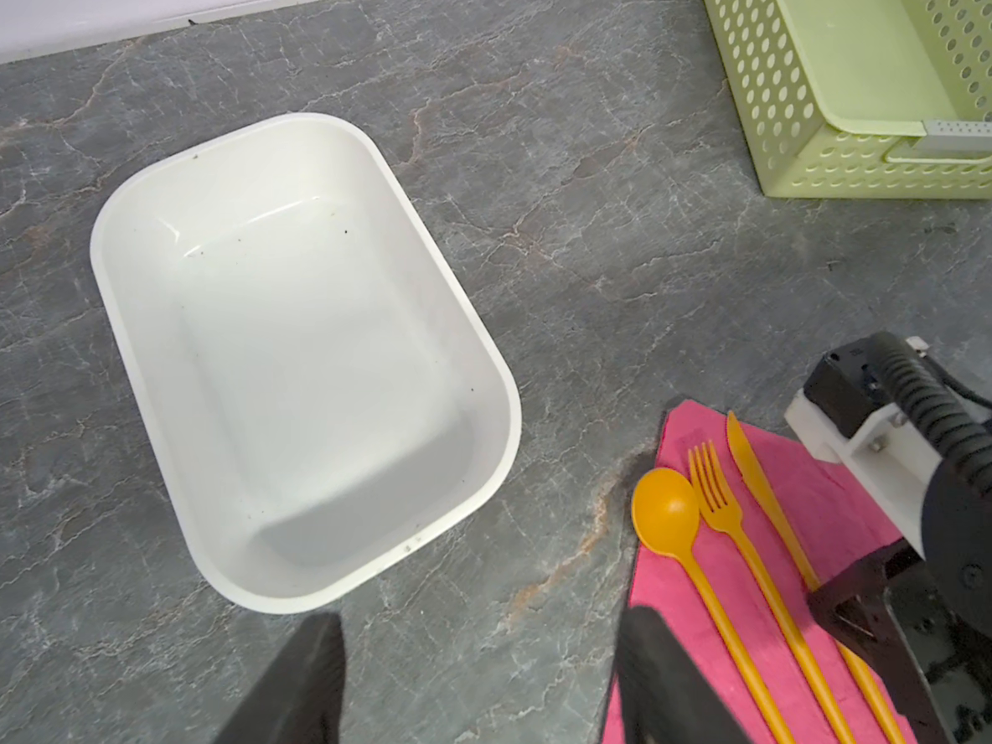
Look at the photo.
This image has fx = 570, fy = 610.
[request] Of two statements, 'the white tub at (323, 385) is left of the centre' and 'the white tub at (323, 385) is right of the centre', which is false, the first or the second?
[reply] the second
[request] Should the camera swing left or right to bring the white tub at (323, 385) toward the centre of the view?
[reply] left
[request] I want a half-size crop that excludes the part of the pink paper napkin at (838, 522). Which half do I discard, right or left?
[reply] right
